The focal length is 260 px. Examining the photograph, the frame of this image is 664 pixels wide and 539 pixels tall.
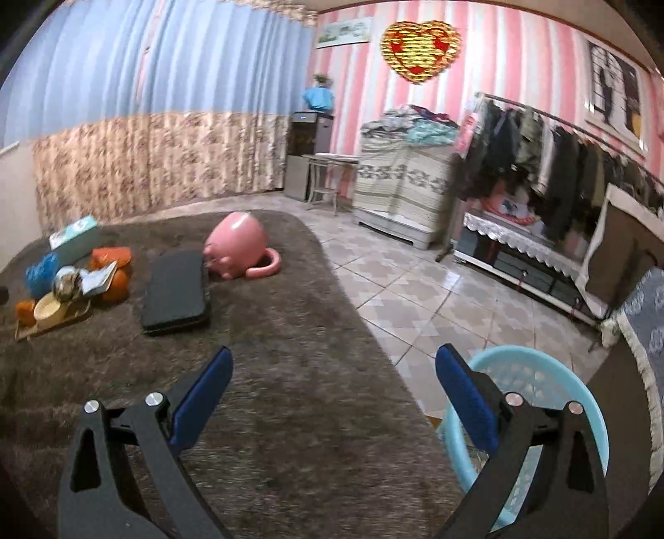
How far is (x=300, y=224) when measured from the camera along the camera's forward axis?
0.52m

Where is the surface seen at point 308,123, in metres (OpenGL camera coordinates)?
(-0.261, 1.598, -2.404)

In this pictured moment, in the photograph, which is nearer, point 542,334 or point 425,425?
point 425,425

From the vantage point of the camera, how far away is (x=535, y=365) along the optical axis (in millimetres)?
248

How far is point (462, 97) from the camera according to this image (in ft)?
5.34

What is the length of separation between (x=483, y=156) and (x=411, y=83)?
1.19 m

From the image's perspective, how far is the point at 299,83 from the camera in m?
2.41

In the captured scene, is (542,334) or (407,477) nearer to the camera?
(407,477)

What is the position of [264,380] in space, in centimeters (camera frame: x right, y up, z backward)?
(-5.6, -8.8, -18.9)

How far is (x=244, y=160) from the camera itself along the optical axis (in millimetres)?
2476

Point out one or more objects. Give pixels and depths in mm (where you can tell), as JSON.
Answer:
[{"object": "covered cabinet", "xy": [398, 182], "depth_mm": 1836}, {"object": "clothes rack", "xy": [560, 153]}, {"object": "light blue basket", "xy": [539, 385], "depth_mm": 245}]

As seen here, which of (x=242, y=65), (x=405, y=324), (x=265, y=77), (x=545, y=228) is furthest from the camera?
(x=265, y=77)

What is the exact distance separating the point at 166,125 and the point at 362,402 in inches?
100.45

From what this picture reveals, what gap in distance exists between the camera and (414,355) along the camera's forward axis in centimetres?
92.2

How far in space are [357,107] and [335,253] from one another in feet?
5.82

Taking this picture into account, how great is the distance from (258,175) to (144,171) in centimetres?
131.9

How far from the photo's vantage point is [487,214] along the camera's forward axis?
172.6 cm

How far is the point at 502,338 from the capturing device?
1.05 meters
